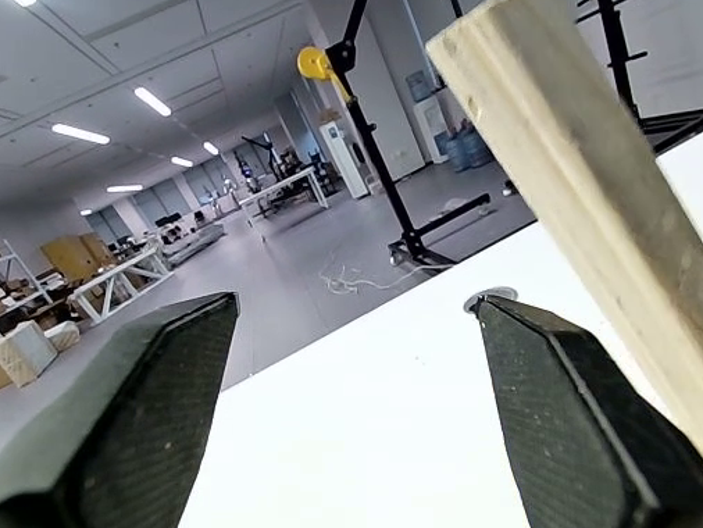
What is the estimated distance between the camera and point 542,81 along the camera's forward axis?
0.320 ft

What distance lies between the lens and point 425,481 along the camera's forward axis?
27.9 cm

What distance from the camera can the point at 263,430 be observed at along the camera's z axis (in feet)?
1.388

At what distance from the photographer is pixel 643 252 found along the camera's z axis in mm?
105

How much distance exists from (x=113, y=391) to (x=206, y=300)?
3.0 cm

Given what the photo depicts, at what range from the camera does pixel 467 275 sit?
524mm

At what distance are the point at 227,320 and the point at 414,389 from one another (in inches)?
12.13

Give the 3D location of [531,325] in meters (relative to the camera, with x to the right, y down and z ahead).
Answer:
(0.032, 0.011, 0.073)

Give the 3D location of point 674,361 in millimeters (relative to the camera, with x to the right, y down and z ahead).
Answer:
(95, 29, 120)

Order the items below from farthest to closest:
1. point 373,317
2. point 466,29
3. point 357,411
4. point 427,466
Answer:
point 373,317 > point 357,411 > point 427,466 > point 466,29

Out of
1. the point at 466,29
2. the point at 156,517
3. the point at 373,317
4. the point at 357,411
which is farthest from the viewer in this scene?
the point at 373,317

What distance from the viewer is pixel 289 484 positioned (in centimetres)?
33.6

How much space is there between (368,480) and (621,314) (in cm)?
23.7

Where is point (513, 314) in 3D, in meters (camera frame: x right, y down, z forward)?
(0.032, 0.010, 0.081)

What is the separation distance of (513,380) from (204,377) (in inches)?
2.33

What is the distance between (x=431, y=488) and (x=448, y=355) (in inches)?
5.61

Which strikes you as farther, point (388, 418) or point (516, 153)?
point (388, 418)

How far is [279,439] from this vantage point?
395 mm

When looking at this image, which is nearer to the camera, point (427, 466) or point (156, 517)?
point (156, 517)

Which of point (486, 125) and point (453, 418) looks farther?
point (453, 418)

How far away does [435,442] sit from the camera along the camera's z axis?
30.4 cm

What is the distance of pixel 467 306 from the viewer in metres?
0.460
